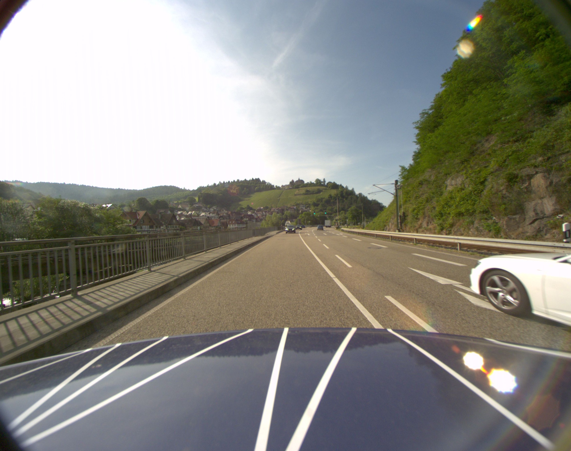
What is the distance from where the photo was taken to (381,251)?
10.8m

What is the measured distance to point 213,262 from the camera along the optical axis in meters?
8.38

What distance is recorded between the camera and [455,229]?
60.3 ft

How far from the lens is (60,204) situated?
38585 mm

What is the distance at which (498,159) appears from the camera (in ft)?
50.0

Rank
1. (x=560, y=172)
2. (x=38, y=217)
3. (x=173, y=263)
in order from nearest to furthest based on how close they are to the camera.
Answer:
1. (x=173, y=263)
2. (x=560, y=172)
3. (x=38, y=217)

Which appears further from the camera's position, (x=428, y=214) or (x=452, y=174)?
(x=428, y=214)

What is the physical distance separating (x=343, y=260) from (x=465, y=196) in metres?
16.2

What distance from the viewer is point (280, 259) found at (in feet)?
31.7

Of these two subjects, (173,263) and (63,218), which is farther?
(63,218)

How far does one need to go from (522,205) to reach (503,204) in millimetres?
878

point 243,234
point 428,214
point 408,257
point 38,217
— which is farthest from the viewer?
point 38,217

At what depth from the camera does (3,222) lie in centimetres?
3121

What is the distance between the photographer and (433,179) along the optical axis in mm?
24183

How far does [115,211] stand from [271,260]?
189 feet

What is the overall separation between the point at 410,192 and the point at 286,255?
30973 millimetres

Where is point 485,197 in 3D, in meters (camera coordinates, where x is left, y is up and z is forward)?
(-15.63, 2.34, 15.73)

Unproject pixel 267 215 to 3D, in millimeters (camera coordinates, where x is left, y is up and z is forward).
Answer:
(5352, 3300, 55635)

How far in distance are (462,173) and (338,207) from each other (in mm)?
57473

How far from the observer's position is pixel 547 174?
11.7 meters

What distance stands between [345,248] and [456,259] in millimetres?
5783

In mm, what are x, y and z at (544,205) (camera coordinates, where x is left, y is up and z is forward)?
(-15388, 1309, 11992)

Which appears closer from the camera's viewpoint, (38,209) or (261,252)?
(261,252)
